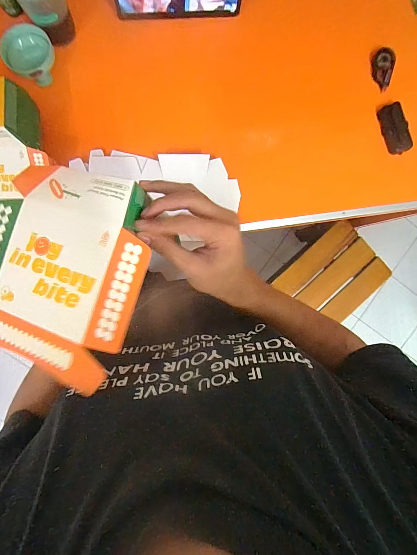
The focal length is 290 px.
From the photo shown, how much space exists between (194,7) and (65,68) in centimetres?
29.2

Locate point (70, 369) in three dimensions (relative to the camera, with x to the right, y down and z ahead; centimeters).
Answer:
(-11.8, 7.8, 24.4)

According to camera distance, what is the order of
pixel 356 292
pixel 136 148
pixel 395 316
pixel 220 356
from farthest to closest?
pixel 395 316
pixel 356 292
pixel 136 148
pixel 220 356

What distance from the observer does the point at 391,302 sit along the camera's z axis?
157.2 centimetres

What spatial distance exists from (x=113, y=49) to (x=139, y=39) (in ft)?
0.237

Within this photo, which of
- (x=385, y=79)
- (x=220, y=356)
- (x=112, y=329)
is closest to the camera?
(x=112, y=329)

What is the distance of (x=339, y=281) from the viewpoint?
1096 millimetres

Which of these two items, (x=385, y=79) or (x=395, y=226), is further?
(x=395, y=226)

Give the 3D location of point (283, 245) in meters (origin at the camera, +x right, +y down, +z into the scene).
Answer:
(0.398, -0.170, 1.515)

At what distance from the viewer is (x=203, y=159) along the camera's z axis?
59.0 cm

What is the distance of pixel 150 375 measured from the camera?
26.0cm

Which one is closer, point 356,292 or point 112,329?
point 112,329

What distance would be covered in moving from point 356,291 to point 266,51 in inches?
34.01

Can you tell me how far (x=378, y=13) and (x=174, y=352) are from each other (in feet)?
3.052

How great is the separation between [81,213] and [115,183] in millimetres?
42

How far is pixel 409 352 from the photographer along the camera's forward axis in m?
1.615

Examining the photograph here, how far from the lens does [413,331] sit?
1.595 m

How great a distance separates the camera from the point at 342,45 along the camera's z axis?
30.00 inches

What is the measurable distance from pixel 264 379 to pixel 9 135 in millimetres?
579

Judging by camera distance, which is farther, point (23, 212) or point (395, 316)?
point (395, 316)

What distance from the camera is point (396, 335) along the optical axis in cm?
159.2

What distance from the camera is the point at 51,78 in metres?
0.590

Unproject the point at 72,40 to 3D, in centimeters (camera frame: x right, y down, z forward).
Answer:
(-27.7, -48.5, 58.3)
